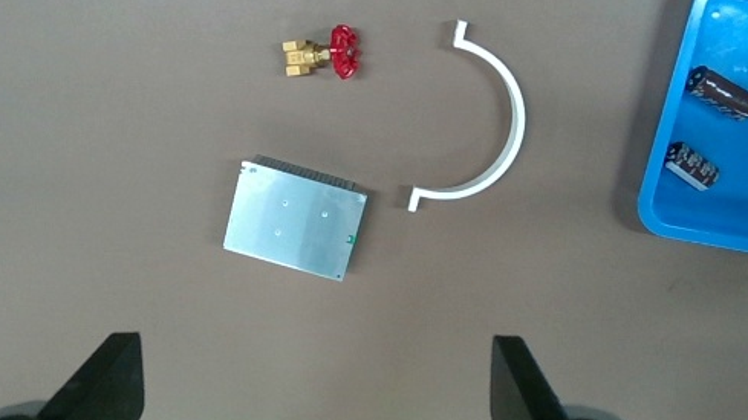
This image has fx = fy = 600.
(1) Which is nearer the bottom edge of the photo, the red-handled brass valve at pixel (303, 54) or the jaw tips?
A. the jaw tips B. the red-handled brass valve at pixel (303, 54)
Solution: A
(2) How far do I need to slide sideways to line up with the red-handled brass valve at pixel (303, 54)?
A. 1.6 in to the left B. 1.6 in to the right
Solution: A
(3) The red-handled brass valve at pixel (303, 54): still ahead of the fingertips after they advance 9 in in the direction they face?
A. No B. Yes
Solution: B
